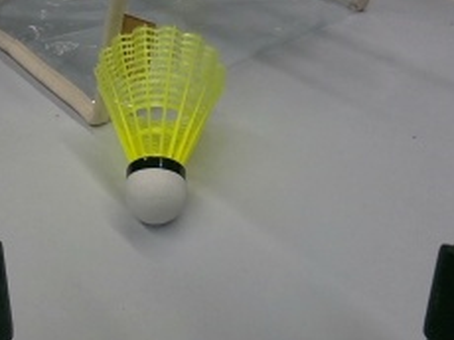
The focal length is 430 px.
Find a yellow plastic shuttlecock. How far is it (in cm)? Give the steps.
Position in the image: (158, 72)
Edge pixels: (126, 176), (176, 28)
Apparent size = √((176 − 126)² + (176 − 28)²) = 156 px
True size ≈ 7.0 cm
Depth = focal length × true size / apparent size = 430 × 7.0 / 156 = 19.3 cm
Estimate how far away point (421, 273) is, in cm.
17.5
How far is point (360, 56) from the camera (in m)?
0.291
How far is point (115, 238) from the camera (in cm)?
19.0
